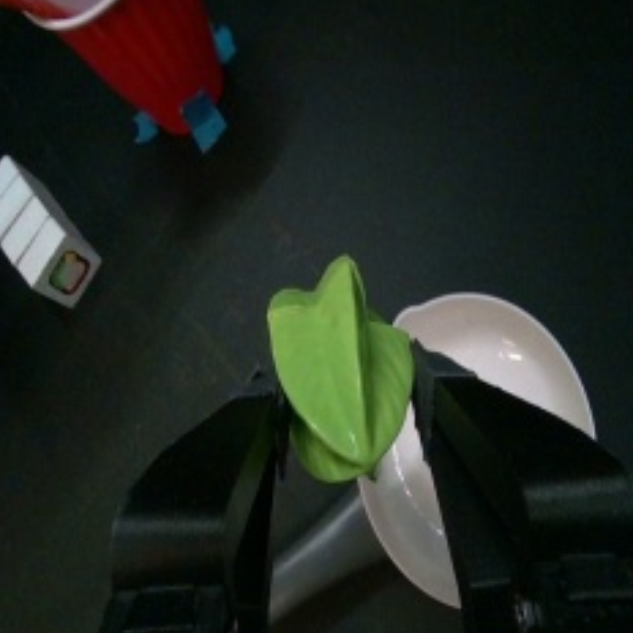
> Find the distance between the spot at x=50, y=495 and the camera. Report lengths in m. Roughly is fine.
About 0.29 m from the camera.
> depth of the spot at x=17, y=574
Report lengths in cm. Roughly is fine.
About 28 cm.
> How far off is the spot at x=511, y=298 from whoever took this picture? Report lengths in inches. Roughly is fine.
10 in from the camera.
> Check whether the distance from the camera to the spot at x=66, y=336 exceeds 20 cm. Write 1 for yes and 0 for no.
1
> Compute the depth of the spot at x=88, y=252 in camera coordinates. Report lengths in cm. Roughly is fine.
32 cm from the camera.
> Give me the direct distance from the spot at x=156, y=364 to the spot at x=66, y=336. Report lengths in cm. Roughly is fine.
8 cm or so.
